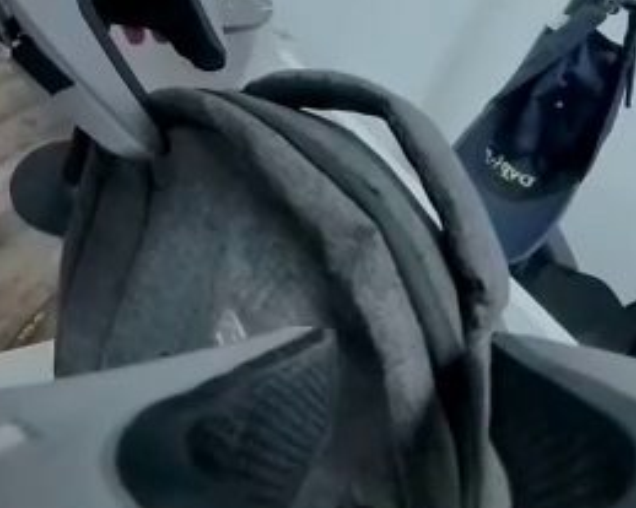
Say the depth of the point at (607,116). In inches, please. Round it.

About 11 inches.

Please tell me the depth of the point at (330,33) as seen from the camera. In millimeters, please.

Roughly 1023 millimeters.

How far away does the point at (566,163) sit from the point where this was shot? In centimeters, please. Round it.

That's 34 centimeters.

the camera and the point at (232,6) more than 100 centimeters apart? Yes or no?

no

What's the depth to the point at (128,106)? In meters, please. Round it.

0.15 meters or so.

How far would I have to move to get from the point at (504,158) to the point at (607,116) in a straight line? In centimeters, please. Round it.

Roughly 13 centimeters in a straight line.

